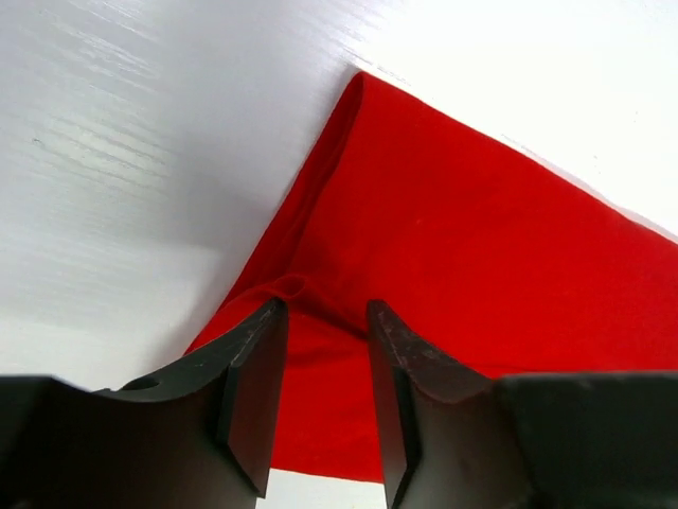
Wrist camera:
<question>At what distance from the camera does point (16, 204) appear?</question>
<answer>The depth of point (16, 204) is 0.136 m.</answer>
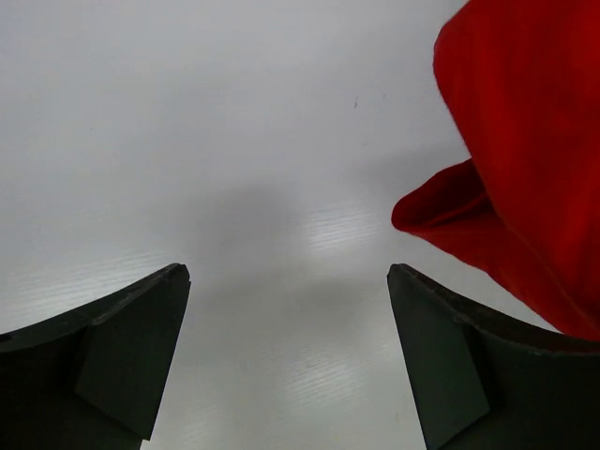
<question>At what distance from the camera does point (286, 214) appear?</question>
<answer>The depth of point (286, 214) is 0.410 m.</answer>
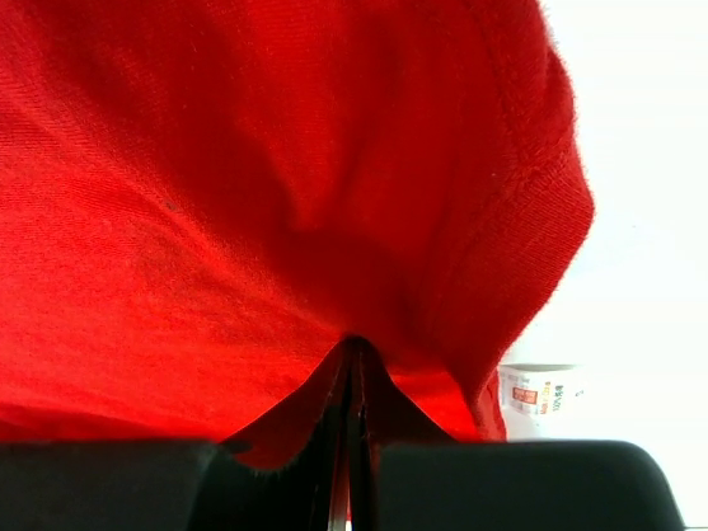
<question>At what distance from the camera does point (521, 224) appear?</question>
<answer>The depth of point (521, 224) is 0.101 m.</answer>
